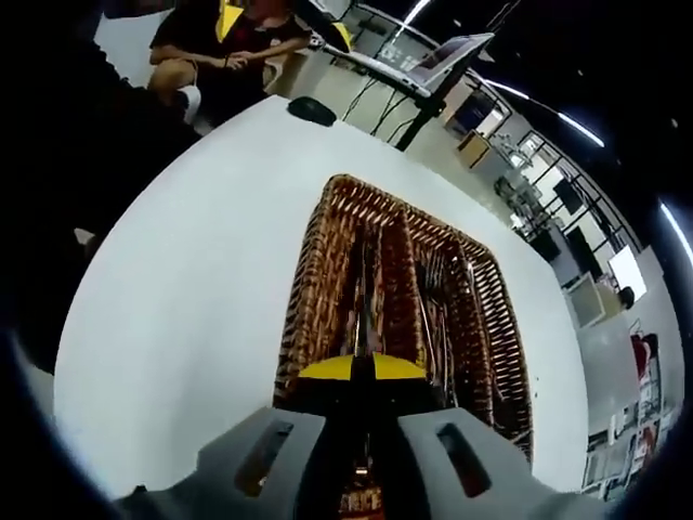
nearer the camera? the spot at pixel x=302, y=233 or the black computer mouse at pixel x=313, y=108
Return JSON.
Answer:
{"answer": "spot at pixel x=302, y=233"}
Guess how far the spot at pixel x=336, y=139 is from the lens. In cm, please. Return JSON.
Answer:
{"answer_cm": 38.1}
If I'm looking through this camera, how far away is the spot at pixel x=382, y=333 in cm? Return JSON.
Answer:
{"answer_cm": 19.0}
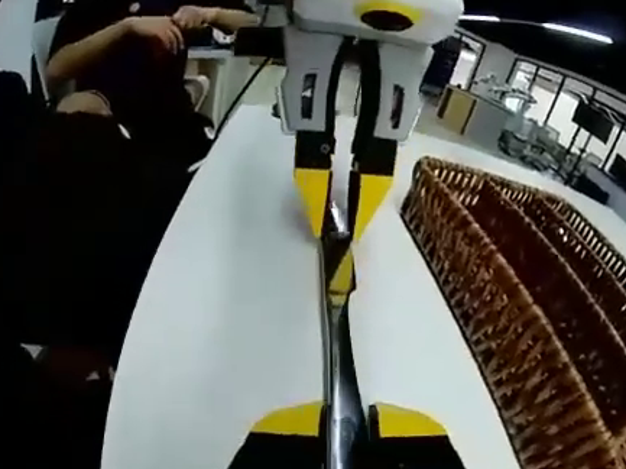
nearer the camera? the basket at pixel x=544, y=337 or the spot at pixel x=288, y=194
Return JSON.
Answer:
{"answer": "basket at pixel x=544, y=337"}
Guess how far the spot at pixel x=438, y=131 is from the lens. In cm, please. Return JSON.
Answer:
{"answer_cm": 397.9}
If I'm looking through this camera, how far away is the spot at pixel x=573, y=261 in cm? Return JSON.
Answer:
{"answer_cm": 22.0}
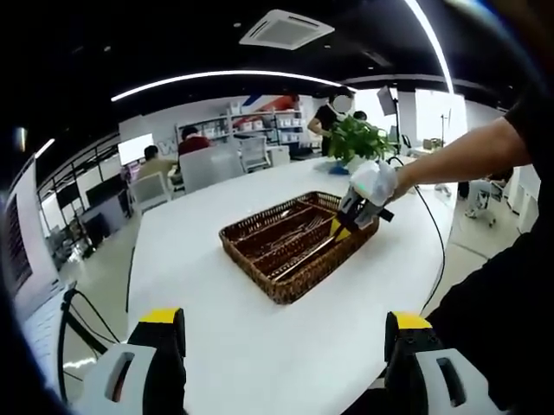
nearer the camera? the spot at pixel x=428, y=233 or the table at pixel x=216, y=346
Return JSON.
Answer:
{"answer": "table at pixel x=216, y=346"}
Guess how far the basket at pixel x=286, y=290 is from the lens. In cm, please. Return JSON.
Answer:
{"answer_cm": 27.4}
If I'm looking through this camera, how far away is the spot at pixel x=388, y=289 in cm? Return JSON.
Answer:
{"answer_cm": 28.0}
